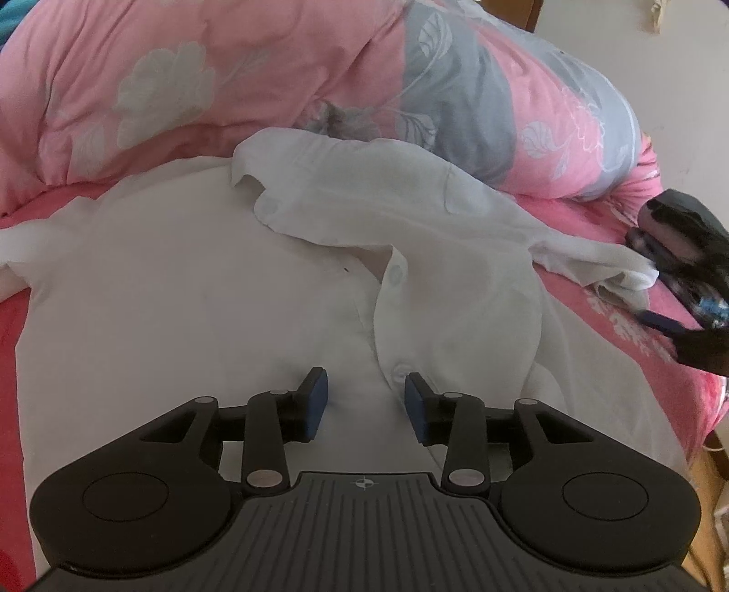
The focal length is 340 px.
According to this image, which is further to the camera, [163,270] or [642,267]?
[642,267]

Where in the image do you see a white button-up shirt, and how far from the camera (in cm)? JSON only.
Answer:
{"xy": [192, 292], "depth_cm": 17.5}

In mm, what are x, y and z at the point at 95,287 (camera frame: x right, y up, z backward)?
(-160, 8, -155)

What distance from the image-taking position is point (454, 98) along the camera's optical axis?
298mm

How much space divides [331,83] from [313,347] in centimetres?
26.2

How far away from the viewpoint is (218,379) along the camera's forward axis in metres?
0.141

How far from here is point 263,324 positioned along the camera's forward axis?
0.171 m

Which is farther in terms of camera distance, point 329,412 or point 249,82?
point 249,82

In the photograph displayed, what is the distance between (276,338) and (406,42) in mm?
289

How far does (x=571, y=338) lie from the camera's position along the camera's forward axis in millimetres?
205

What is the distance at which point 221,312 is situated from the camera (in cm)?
17.0

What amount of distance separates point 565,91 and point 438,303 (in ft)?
1.357

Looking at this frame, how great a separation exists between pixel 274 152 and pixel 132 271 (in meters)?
0.166

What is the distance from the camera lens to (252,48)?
224 millimetres

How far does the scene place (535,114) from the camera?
0.328 metres

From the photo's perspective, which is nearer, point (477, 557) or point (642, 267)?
point (477, 557)

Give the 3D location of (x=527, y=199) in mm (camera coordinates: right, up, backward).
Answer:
(242, 151, -454)

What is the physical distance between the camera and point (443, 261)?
0.672ft
